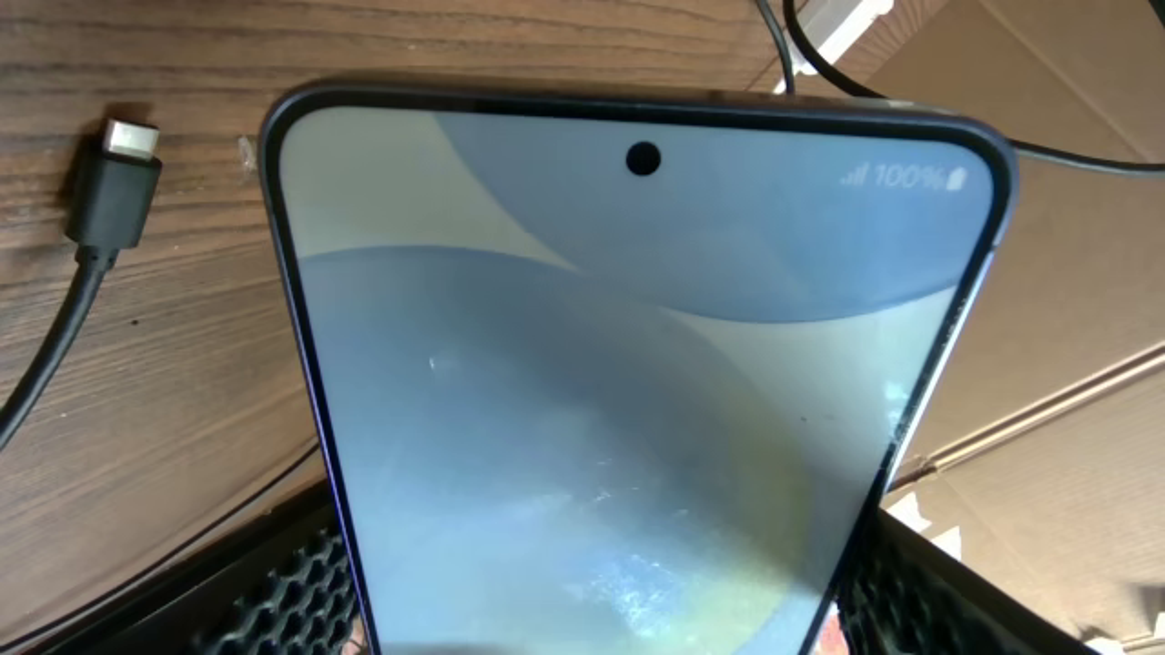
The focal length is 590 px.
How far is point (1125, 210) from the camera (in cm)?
62.1
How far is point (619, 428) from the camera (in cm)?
7.7
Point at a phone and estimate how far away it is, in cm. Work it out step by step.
Location: (632, 288)
Edge pixels: (304, 366), (936, 372)
Apparent size = √((936 − 304)² + (372 − 366)²) = 632 px
Real size ≈ 7.6 cm
Distance = focal length × real size / apparent size = 590 × 7.6 / 632 = 7.1 cm
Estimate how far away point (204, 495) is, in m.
0.309
